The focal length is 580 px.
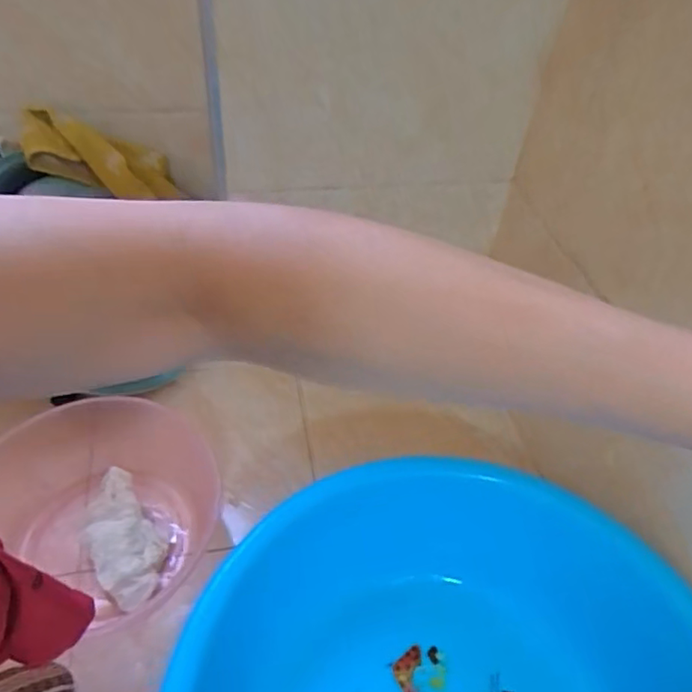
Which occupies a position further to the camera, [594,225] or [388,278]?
[594,225]

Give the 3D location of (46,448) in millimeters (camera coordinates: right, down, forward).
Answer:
(-393, 135, 764)

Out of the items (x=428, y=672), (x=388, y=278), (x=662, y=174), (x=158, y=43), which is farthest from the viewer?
(x=158, y=43)

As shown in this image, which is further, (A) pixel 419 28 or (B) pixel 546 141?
(B) pixel 546 141

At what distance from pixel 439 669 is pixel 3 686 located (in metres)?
0.45

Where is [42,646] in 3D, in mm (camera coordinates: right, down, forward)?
(-200, 198, 383)

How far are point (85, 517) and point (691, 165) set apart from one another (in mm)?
727

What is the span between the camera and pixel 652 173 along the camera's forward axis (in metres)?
0.57

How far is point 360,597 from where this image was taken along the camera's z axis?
0.67m

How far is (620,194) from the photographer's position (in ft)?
2.07

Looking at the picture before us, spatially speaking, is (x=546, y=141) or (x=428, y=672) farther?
(x=546, y=141)

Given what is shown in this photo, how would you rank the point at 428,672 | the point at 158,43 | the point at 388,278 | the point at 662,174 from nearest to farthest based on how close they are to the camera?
the point at 388,278 → the point at 662,174 → the point at 428,672 → the point at 158,43

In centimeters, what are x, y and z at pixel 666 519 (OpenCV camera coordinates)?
(32.3, 17.5, 58.7)

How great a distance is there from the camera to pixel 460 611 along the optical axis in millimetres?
666

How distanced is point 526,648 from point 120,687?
0.44m

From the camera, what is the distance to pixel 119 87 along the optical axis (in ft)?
2.77

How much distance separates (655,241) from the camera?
1.886 feet

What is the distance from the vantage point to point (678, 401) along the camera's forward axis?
7.88 inches

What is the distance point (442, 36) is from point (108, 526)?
0.69 meters

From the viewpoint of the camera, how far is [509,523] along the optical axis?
0.65 metres

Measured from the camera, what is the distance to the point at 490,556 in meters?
0.66

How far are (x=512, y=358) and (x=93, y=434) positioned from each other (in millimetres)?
698

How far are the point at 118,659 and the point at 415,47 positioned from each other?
2.540ft
